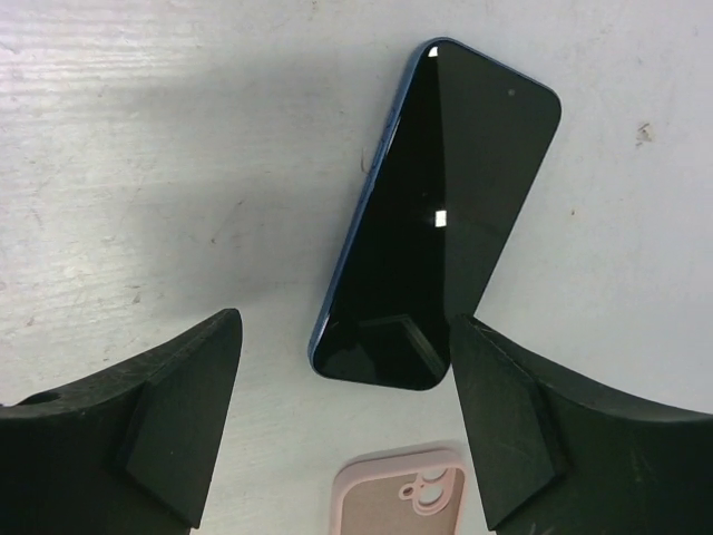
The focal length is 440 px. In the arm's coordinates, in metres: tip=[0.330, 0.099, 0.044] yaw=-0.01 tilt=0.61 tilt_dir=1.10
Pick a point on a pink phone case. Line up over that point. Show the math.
Pink phone case: pixel (407, 495)
Where the gripper would land: (319, 281)
Error right in the image ≈ 0.046 m
Error up in the image ≈ -0.131 m
Image right, in the arm's axes = (cos(yaw), sin(yaw)) = (cos(-0.01), sin(-0.01)) = (1.000, -0.010)
Image up, in the arm's axes = (-sin(yaw), cos(yaw)) = (0.010, 1.000)
Move = error right · image right + error up · image up = 0.046 · (1.000, -0.010) + (-0.131) · (0.010, 1.000) = (0.045, -0.131) m
New position = tip + move = (0.330, 0.099) + (0.045, -0.131) = (0.375, -0.032) m
Length of the move = √(0.045² + (-0.131)²) = 0.139 m
Lined up to begin with (within 0.02 m)? 0.139 ≥ 0.02, so no
